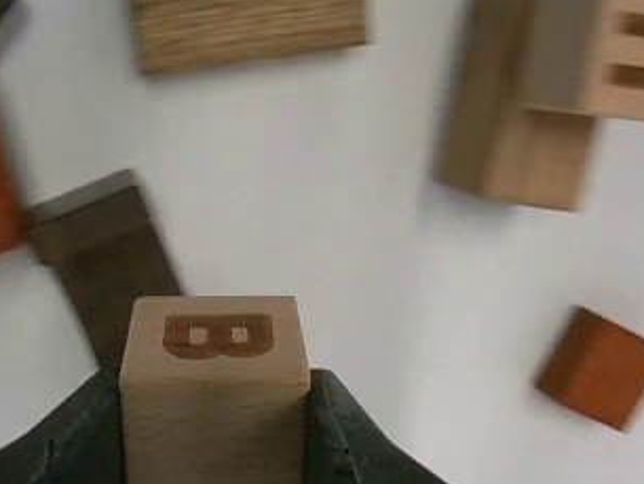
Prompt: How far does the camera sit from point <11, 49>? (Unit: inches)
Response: 8.1 in.

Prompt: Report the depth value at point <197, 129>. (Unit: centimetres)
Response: 22.3 cm.

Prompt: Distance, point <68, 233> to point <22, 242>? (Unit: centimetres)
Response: 1.1 cm.

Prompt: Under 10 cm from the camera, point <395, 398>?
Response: Nope.

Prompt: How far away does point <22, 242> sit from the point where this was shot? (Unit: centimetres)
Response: 18.9 cm.

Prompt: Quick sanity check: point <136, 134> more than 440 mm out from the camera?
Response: Nope.

